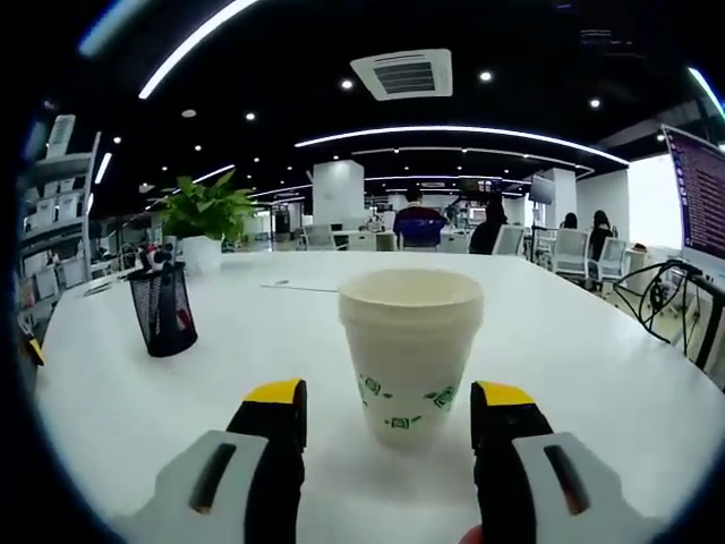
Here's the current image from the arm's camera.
| the spot at [492, 219] depth (inches) | 94.1 |
| further back: the spot at [210, 330] or the spot at [232, 374] | spot at [210, 330] |
| camera range to the spot at [425, 149] (inches) | 186.4 |
| the spot at [329, 320] vs the spot at [534, 394] nearer camera | spot at [534, 394] |
| the spot at [566, 187] depth (inches) | 172.6 |
| real distance the spot at [232, 374] to the spot at [534, 394] (inches) | 10.4 |
